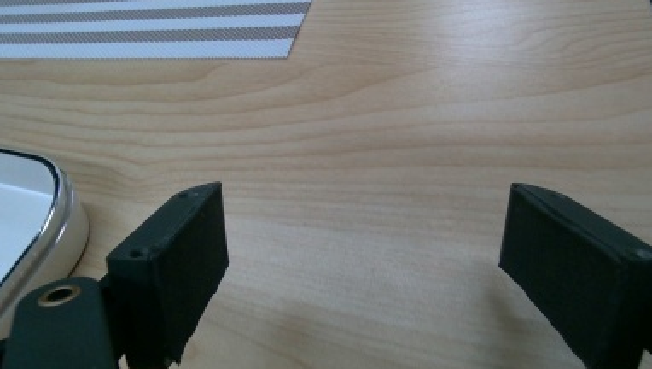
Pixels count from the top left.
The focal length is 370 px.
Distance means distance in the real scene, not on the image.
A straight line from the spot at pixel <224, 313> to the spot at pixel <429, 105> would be 11.2 cm long.
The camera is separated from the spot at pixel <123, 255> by 6.5 cm.
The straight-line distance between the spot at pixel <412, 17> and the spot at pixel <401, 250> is 12.6 cm.
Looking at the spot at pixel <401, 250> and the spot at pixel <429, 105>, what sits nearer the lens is the spot at pixel <401, 250>.
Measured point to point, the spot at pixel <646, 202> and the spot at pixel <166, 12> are 26.5 cm apart.
